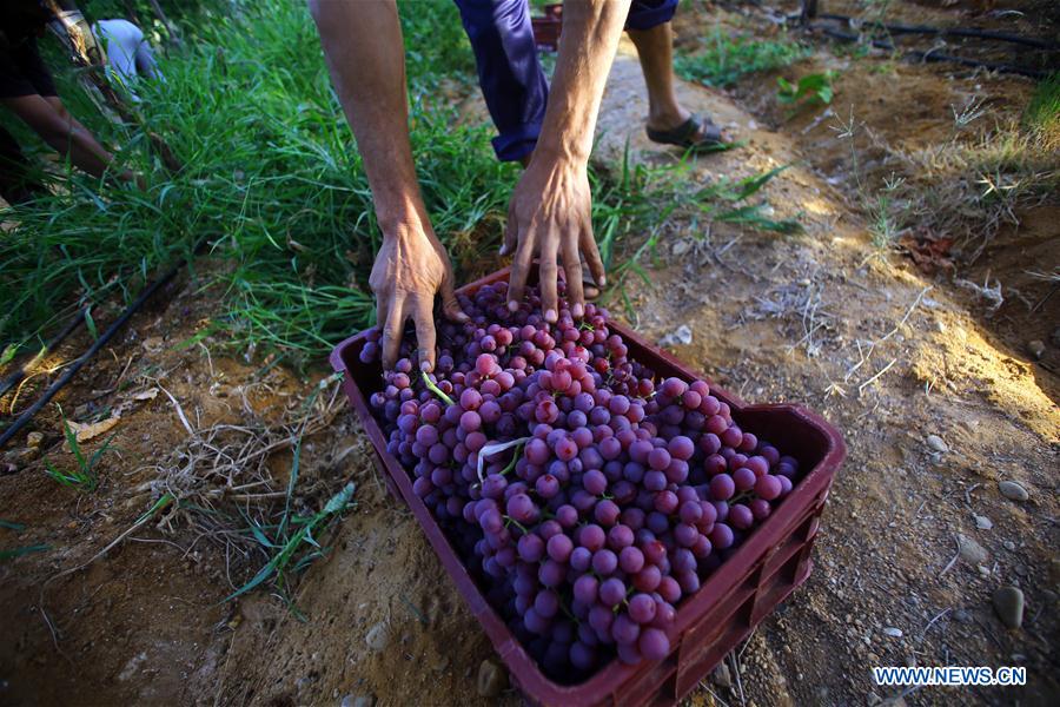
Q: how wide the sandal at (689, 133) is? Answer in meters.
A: 0.089 meters.
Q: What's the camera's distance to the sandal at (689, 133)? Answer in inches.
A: 62.6 inches.
